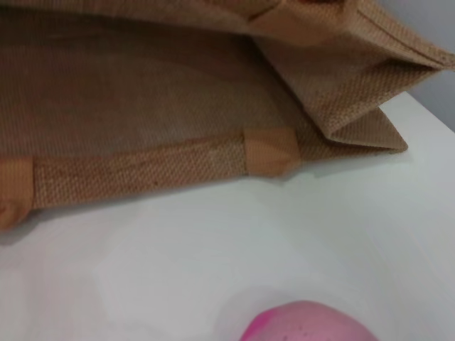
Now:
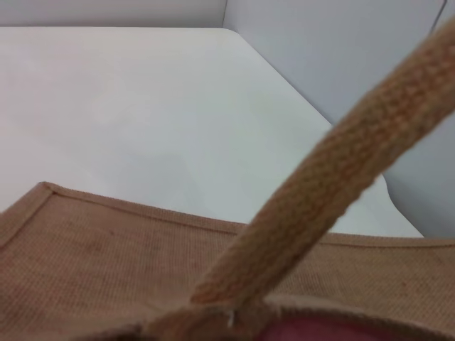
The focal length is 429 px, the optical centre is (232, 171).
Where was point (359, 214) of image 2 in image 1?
out of view
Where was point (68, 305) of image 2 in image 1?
out of view
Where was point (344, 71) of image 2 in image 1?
out of view
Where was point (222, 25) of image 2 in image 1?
out of view
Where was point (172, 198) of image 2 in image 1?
out of view
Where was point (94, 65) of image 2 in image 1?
out of view
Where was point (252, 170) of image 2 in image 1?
out of view
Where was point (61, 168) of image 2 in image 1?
out of view
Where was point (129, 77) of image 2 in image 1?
out of view
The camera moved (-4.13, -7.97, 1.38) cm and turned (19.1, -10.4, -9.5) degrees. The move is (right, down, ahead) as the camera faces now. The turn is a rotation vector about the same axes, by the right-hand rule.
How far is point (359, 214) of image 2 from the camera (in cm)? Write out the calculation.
Match in image 1: out of view, so can't triangulate
Depth by eye ~ 41.5 cm
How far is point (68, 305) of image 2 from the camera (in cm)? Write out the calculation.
Match in image 1: out of view, so can't triangulate
Depth by eye ~ 27.4 cm
